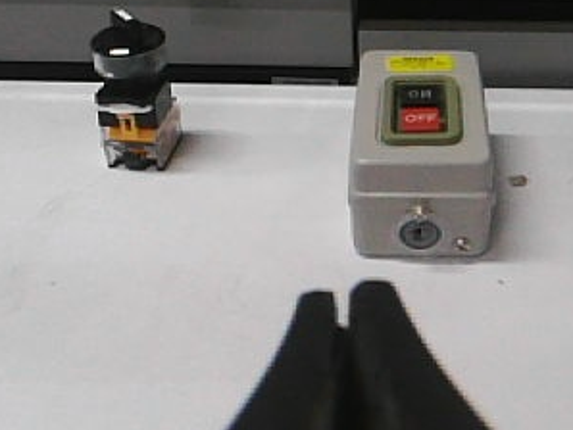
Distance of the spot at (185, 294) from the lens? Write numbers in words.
thirty-nine centimetres

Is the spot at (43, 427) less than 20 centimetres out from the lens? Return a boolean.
false

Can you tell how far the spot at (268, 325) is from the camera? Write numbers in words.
thirty-seven centimetres

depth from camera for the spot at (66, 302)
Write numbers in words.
thirty-nine centimetres

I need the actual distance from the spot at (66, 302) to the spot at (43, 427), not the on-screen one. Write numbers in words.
six centimetres

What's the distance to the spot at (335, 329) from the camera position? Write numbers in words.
ten centimetres

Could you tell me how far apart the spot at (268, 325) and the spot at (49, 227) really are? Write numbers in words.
twelve centimetres

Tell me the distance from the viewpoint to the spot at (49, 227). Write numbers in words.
forty-three centimetres

